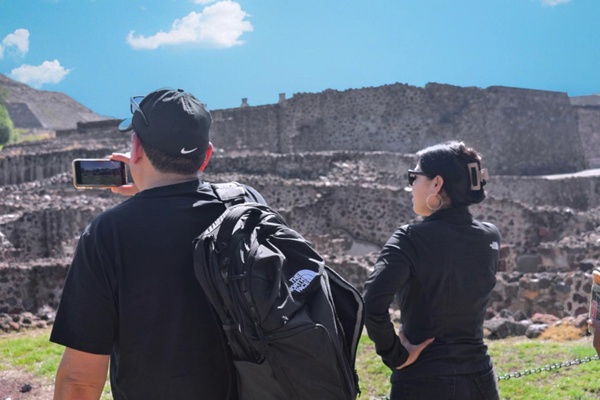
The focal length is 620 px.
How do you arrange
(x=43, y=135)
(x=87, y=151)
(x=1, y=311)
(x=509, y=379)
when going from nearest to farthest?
(x=509, y=379) → (x=1, y=311) → (x=87, y=151) → (x=43, y=135)

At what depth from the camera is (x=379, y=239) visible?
574 inches

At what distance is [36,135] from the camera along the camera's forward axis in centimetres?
5150

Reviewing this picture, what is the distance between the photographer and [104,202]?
15484 millimetres

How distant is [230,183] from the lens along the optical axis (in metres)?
2.42

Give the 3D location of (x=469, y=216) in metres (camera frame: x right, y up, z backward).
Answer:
(0.82, -0.08, -2.99)

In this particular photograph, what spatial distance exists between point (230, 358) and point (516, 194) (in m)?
21.1

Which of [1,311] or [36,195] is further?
[36,195]

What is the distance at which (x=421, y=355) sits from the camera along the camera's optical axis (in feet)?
8.93

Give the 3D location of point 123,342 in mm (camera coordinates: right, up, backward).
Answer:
(-578, -468, -2021)

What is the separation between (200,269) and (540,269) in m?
9.44

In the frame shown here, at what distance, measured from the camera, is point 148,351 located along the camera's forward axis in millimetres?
2020

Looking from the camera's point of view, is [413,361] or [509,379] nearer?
[413,361]

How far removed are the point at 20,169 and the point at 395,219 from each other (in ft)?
57.7

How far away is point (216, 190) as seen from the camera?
2238mm

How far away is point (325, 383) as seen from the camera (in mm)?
1818

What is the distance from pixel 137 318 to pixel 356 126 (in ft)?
81.8

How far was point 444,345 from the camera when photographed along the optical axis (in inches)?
107

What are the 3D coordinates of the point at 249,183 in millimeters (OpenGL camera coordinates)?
(-1388, 441, -16969)

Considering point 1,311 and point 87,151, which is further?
point 87,151

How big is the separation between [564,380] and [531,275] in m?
3.27

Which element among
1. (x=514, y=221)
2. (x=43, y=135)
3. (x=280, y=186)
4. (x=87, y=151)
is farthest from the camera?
(x=43, y=135)

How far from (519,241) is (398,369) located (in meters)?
11.4
